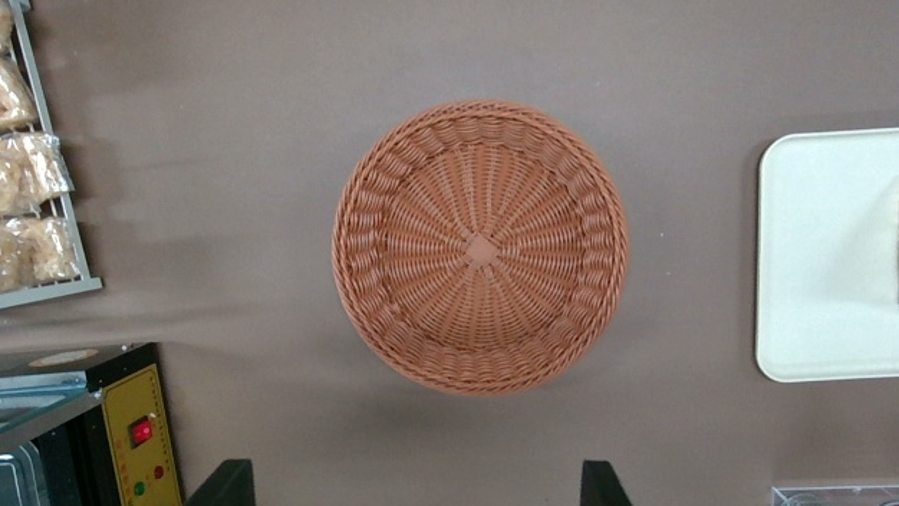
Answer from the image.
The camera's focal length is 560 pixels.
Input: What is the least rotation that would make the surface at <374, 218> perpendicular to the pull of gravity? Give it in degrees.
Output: 48
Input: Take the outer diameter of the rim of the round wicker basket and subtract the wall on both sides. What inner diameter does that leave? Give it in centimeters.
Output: 27.6
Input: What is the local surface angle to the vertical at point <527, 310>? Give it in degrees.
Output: 85
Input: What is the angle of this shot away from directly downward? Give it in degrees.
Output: 6
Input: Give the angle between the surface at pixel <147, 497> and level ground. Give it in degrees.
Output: 88
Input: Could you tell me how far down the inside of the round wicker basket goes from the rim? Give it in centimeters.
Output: 4.6
